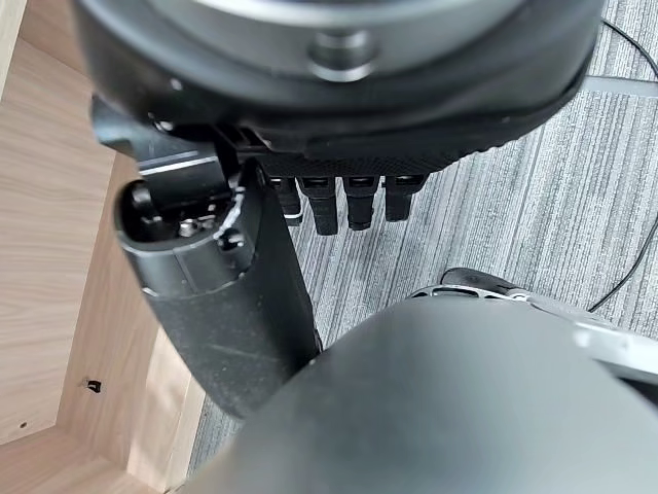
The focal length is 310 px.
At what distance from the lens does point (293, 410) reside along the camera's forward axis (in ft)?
0.240

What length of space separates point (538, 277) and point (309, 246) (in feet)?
1.301

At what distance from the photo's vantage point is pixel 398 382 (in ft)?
0.270

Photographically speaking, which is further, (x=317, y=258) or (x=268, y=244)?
(x=317, y=258)

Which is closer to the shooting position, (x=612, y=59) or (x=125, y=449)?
(x=612, y=59)

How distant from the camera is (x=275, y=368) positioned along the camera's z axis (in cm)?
7.5

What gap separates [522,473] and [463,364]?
4.1 centimetres

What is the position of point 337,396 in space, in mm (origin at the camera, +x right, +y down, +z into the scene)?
(3, 34, 76)

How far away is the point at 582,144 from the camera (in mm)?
495

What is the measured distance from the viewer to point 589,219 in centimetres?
48.7

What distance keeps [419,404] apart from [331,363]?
0.026m

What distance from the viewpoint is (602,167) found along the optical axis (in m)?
0.484

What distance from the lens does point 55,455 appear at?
585 millimetres

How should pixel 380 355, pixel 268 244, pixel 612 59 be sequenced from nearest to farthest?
pixel 268 244 < pixel 380 355 < pixel 612 59

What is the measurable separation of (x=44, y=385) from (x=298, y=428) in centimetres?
81.8

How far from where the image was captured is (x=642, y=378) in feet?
0.495

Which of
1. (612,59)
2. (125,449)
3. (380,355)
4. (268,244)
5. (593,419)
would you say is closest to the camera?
(268,244)

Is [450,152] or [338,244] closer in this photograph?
[450,152]

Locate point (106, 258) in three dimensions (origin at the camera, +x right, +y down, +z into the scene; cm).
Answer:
(-45.8, 0.3, 65.2)

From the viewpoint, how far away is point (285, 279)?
68mm

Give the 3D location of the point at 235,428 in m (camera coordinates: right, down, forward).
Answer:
(-0.186, 0.349, 0.639)

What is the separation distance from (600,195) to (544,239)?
0.103 m

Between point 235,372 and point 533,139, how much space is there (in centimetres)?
61.4
